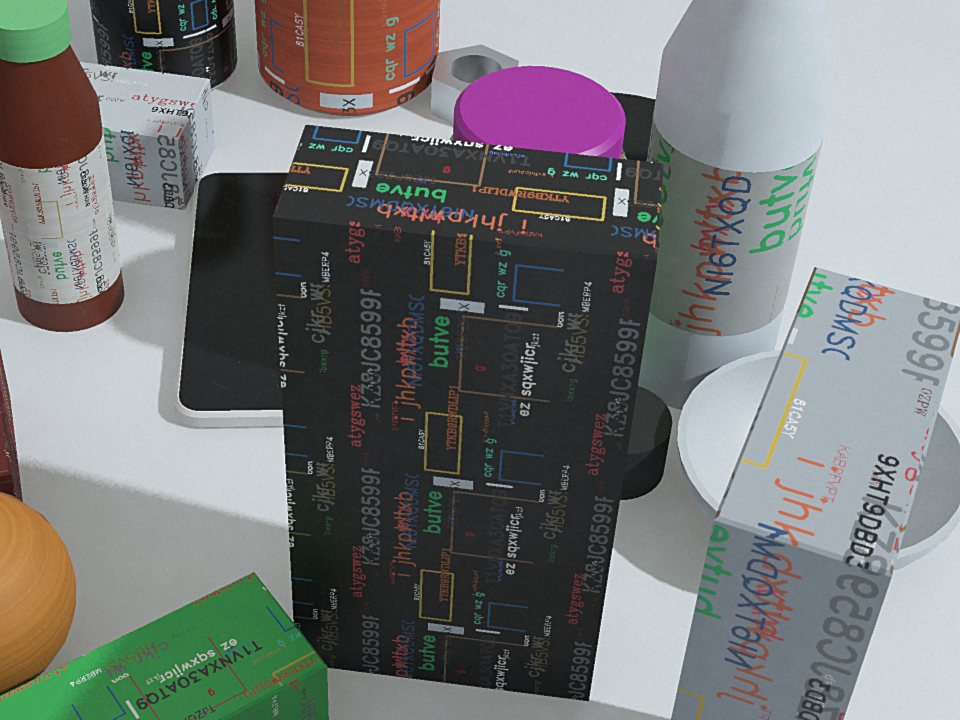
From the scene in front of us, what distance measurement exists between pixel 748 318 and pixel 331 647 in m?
0.197

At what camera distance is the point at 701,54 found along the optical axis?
1.767 ft

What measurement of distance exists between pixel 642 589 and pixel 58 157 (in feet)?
0.857

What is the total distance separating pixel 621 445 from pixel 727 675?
0.325 ft

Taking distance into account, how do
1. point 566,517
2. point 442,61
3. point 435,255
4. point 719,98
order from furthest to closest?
point 442,61 > point 719,98 > point 566,517 > point 435,255

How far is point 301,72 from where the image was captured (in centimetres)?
74.9

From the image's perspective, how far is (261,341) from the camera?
63.8 centimetres

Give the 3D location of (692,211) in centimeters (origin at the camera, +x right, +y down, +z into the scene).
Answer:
(7.4, -5.2, 57.1)

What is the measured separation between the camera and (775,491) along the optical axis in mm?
339

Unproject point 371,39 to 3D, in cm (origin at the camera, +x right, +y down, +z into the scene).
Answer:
(-4.9, -14.4, 73.4)

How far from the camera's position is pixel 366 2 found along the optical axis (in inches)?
28.38

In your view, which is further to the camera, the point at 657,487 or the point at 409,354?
the point at 657,487

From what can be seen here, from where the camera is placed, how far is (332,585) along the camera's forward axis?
50.5 cm

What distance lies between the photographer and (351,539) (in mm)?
489

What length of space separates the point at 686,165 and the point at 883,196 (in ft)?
0.694

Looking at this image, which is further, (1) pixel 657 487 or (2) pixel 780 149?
(1) pixel 657 487

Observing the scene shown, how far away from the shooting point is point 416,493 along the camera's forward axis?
472 mm
